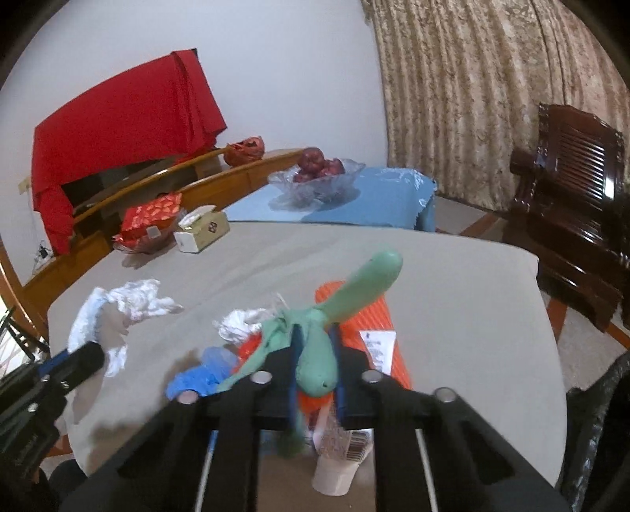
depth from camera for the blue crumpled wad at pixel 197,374 Around 165 millimeters.
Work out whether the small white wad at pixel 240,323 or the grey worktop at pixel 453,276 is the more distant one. The grey worktop is the more distant one.
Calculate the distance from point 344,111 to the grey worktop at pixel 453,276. Roughly 2041 millimeters.
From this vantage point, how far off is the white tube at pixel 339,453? It's about 130 millimeters away.
